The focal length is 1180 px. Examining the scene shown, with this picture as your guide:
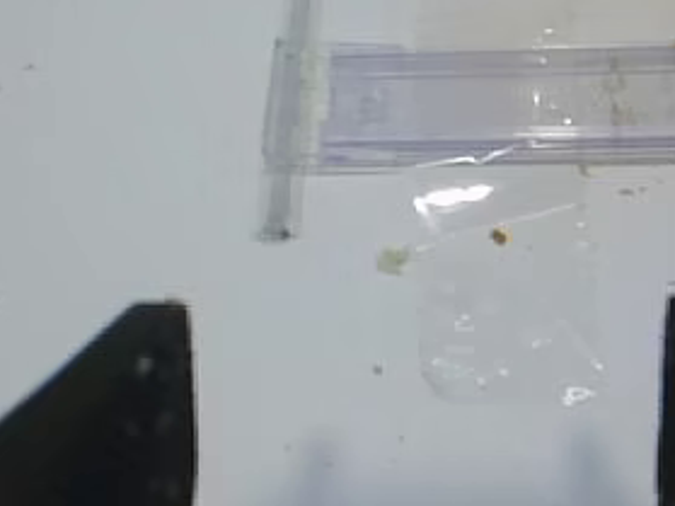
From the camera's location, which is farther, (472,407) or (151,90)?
(151,90)

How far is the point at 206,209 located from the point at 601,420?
116 mm

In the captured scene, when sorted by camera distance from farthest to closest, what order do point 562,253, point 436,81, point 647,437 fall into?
point 436,81 → point 562,253 → point 647,437

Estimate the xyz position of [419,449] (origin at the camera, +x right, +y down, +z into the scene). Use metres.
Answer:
(0.019, 0.045, 0.283)

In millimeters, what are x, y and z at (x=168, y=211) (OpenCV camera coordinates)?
(-45, -11, 322)

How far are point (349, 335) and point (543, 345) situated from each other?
48 millimetres

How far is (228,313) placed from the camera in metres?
0.306

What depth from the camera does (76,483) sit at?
0.293ft

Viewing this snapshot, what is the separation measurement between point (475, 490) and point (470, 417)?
17 mm

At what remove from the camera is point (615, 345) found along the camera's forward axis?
0.942 feet

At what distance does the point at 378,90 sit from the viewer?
0.330 meters

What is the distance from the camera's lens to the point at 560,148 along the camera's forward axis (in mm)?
314

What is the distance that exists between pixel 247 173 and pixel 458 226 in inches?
2.36

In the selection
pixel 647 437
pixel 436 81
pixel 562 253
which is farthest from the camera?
pixel 436 81

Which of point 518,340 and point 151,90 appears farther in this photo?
point 151,90

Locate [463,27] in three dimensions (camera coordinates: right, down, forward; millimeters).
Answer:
(36, -65, 336)

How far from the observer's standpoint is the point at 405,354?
29.4 cm

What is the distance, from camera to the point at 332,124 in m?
0.327

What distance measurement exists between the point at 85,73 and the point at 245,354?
0.340 ft

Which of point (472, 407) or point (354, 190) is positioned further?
point (354, 190)

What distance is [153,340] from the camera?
109 mm

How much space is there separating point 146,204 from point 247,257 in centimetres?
3.4

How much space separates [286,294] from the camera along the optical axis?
306 mm
